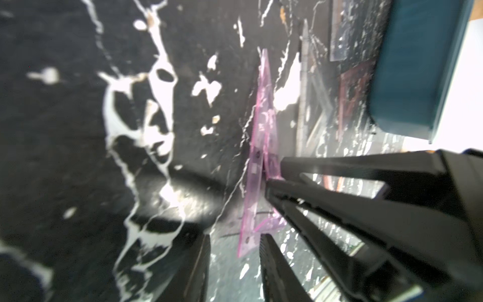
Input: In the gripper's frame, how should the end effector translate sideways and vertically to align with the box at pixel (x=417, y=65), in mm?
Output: 199 mm right and 80 mm up
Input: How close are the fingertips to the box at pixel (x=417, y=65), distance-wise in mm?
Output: 256 mm
